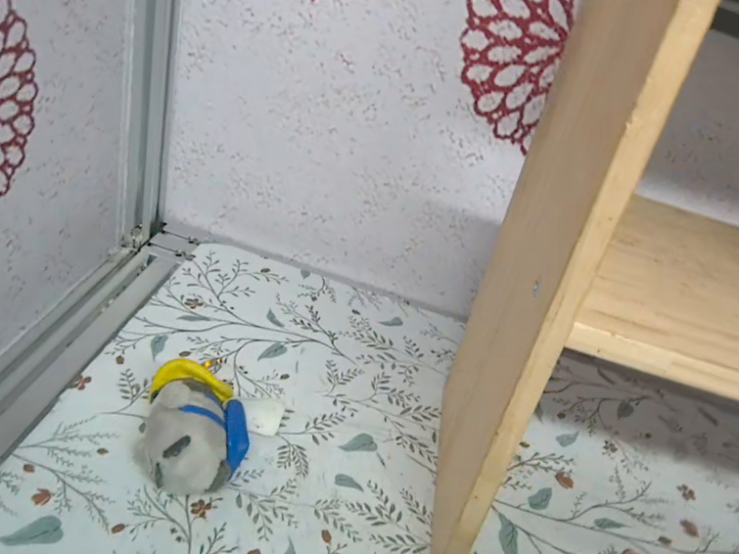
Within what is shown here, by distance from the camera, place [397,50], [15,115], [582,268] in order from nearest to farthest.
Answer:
[582,268] → [15,115] → [397,50]

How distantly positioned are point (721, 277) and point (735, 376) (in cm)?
11.5

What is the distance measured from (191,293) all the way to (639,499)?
1.395 feet

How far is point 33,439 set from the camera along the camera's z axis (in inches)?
17.84

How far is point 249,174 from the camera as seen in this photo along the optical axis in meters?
0.720

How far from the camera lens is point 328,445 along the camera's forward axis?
504 millimetres

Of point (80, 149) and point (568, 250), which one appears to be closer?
point (568, 250)

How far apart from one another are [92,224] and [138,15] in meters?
0.179

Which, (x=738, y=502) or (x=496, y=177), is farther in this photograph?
(x=496, y=177)

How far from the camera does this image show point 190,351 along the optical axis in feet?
1.833

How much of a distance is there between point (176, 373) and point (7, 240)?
0.566 ft

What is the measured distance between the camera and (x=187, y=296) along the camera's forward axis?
0.613 metres

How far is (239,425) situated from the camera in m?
0.450

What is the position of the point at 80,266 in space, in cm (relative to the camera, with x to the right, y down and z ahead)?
(-26.4, -0.9, 62.4)

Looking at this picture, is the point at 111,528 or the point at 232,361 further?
the point at 232,361

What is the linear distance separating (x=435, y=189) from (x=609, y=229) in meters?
0.405

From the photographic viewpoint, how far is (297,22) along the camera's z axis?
63.5cm

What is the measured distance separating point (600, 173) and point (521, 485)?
0.987ft

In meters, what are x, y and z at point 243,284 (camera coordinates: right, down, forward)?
(-0.120, 0.007, 0.640)

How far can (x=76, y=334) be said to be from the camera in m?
0.573

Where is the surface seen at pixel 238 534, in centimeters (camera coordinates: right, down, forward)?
(-8.3, 15.4, 42.5)

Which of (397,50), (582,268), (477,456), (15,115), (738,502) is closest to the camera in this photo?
(582,268)

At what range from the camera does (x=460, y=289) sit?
2.299 ft
